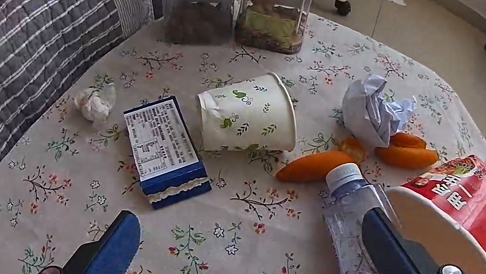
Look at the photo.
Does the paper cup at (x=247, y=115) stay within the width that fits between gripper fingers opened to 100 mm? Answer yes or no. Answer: Yes
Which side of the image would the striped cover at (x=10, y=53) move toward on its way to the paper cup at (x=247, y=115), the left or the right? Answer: right
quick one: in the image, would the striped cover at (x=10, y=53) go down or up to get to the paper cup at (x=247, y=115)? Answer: down
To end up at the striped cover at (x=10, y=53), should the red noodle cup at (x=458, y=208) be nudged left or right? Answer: left
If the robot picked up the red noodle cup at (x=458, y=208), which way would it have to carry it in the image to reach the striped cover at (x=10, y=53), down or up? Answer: up
